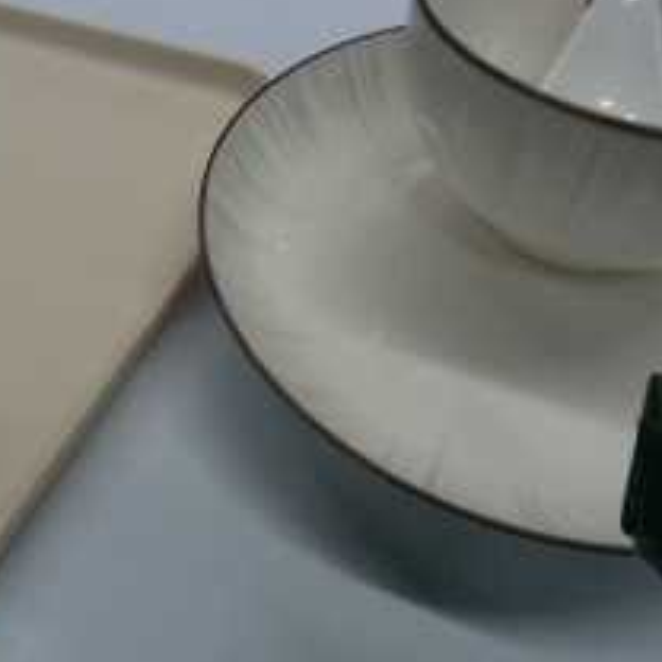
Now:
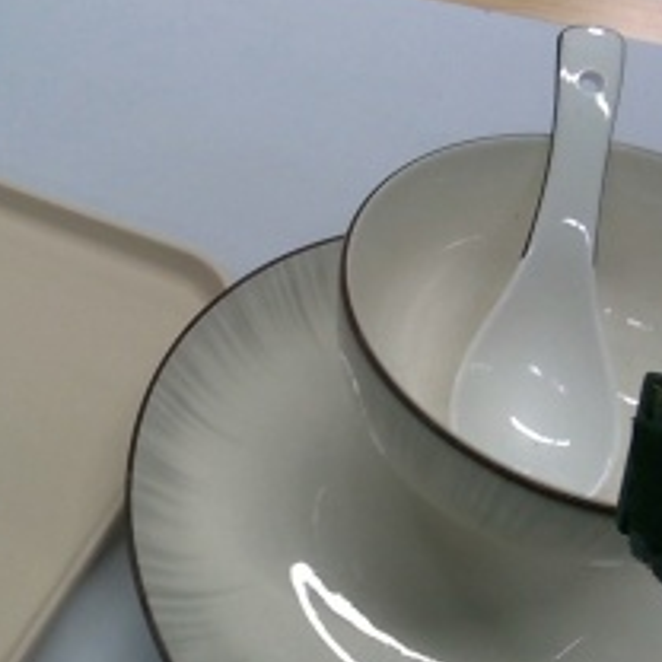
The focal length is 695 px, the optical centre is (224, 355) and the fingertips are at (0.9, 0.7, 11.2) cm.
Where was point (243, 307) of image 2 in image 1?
[298, 89]
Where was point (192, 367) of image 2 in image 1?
[251, 141]
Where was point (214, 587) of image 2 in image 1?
[290, 331]
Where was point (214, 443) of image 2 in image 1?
[273, 213]
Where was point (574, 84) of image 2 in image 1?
out of view
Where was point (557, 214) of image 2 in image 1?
out of view
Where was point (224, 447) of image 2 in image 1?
[282, 217]
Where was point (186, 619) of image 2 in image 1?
[270, 347]
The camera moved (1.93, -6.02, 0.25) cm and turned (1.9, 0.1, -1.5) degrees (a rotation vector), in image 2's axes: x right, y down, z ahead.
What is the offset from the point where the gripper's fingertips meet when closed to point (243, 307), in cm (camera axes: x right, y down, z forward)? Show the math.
Same point in image 1: (298, 89)
Lens distortion: small
Corrected for the turn = (298, 89) rotated by (-1.9, -0.1, 1.5) degrees = (302, 117)
Parallax in y = 117 - 307 = -190 px
Pixels from centre = 117 - 355 = -238 px
Depth = (focal length * move down - pixels from centre * move ahead) / parallax = (695 * (-6.02) - (-238) * 0.25) / (-190) = (-4183.9 - (-59.5)) / (-190) = -4124.4 / (-190) = 21.7 cm
Right of the camera = (x - centre x) * depth / focal length = (243 - 224) * 21.7 / 695 = 0.6 cm
Down from the camera = (y - centre y) * depth / focal length = (307 - 355) * 21.7 / 695 = -1.5 cm
From the fingertips = (right, down, depth) - fingertips = (0.6, -1.5, 21.7) - (0.9, 0.7, 11.2) = (-0.3, -2.2, 10.5) cm
Between the fingers? no
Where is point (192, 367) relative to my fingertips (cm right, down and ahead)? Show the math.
Same point in image 1: (251, 141)
Lens distortion: small
Corrected for the turn = (251, 141) rotated by (-1.9, -0.1, 1.5) degrees = (255, 167)
Parallax in y = 167 - 367 = -200 px
Pixels from centre = 167 - 355 = -188 px
Depth = (focal length * move down - pixels from centre * move ahead) / parallax = (695 * (-6.02) - (-188) * 0.25) / (-200) = (-4183.9 - (-47)) / (-200) = -4136.9 / (-200) = 20.7 cm
Right of the camera = (x - centre x) * depth / focal length = (192 - 224) * 20.7 / 695 = -1.0 cm
Down from the camera = (y - centre y) * depth / focal length = (367 - 355) * 20.7 / 695 = 0.4 cm
From the fingertips = (right, down, depth) - fingertips = (-1.0, 0.4, 20.7) - (0.9, 0.7, 11.2) = (-1.9, -0.3, 9.5) cm
Between the fingers? no
